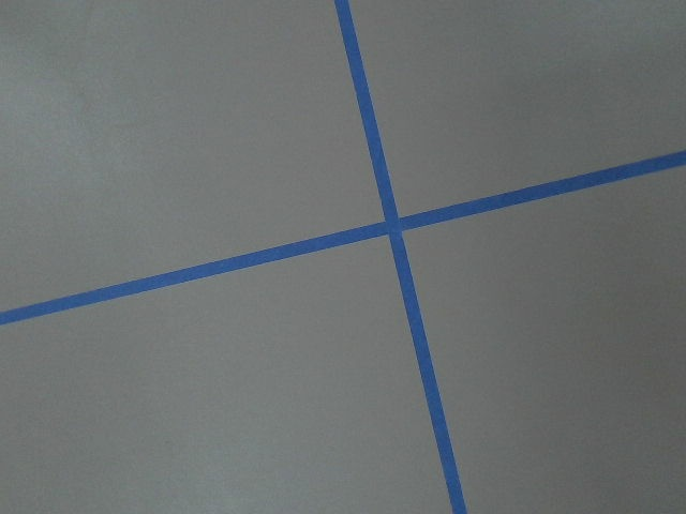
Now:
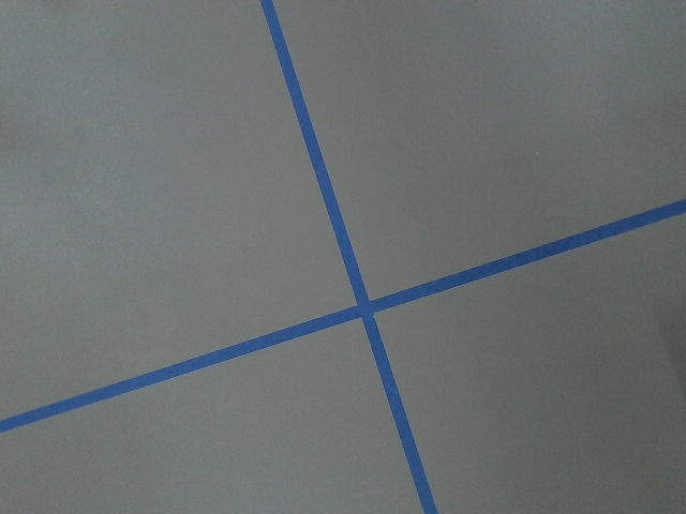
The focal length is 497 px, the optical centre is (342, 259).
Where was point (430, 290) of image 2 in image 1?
[465, 211]
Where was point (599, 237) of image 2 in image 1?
[655, 168]
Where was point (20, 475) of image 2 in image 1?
[11, 373]
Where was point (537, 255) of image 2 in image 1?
[585, 182]
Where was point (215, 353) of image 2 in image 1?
[228, 261]
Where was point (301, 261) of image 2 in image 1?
[328, 169]
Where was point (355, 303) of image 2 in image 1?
[383, 219]
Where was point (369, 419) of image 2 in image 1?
[387, 341]
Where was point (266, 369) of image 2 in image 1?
[281, 282]
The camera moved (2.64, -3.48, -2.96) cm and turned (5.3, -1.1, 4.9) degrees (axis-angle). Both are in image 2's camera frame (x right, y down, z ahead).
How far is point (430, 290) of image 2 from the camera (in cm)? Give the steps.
In image 1: (465, 211)
Lens distortion: small
Corrected for the turn = (465, 211) rotated by (-5.3, 1.1, -4.9) degrees = (472, 246)
Parallax in y = 246 - 290 = -44 px
Pixels from centre = 246 - 259 = -13 px
Depth = (focal length × move down - pixels from centre × move ahead) / parallax = (497 × (-3.48) - (-13) × (-2.96)) / (-44) = (-1729.56 - 38.48) / (-44) = -1768.04 / (-44) = 40.2 cm
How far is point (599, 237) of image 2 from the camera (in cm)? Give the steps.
In image 1: (655, 168)
Lens distortion: small
Corrected for the turn = (655, 168) rotated by (-5.3, 1.1, -4.9) degrees = (657, 187)
Parallax in x = 657 - 599 = 58 px
Pixels from centre = 657 - 342 = 315 px
Depth = (focal length × move right - pixels from centre × move ahead) / parallax = (497 × 2.64 - 315 × (-2.96)) / 58 = (1312.08 - (-932.4)) / 58 = 2244.48 / 58 = 38.7 cm
